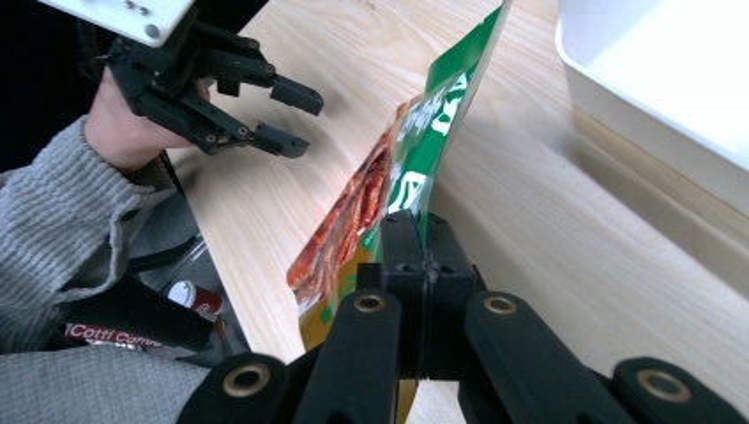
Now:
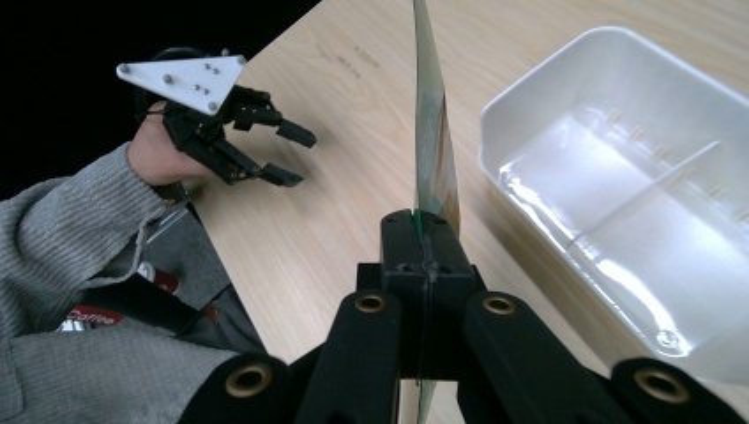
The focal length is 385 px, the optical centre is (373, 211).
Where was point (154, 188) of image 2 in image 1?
[122, 171]
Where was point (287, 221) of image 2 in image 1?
[288, 199]
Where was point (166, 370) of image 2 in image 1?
[150, 403]
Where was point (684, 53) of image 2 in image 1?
out of view
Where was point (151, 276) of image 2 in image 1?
[191, 296]
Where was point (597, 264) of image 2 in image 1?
out of view
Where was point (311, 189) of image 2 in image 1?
[320, 158]
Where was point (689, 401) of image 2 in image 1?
on the gripper
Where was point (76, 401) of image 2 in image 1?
out of view
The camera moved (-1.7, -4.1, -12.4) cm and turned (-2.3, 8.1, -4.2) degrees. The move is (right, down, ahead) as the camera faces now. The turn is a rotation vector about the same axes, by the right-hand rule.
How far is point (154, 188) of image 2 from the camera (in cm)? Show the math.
Same point in image 1: (122, 171)
Lens distortion: small
Corrected for the turn = (122, 171) rotated by (2.3, -8.1, 4.2) degrees = (39, 127)
Shift in x = 39 − 154 = -115 px
Pixels from centre = 39 − 373 = -334 px
Depth = (focal length × move right − pixels from centre × move ahead) / shift = (385 × (-1.7) − (-334) × (-12.4)) / (-115) = (-654.5 − 4141.6) / (-115) = -4796.1 / (-115) = 41.7 cm
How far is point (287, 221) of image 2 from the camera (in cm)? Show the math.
Same point in image 1: (288, 199)
Lens distortion: small
Corrected for the turn = (288, 199) rotated by (2.3, -8.1, 4.2) degrees = (230, 174)
Shift in x = 230 − 287 = -57 px
Pixels from centre = 230 − 373 = -143 px
Depth = (focal length × move right − pixels from centre × move ahead) / shift = (385 × (-1.7) − (-143) × (-12.4)) / (-57) = (-654.5 − 1773.2) / (-57) = -2427.7 / (-57) = 42.6 cm
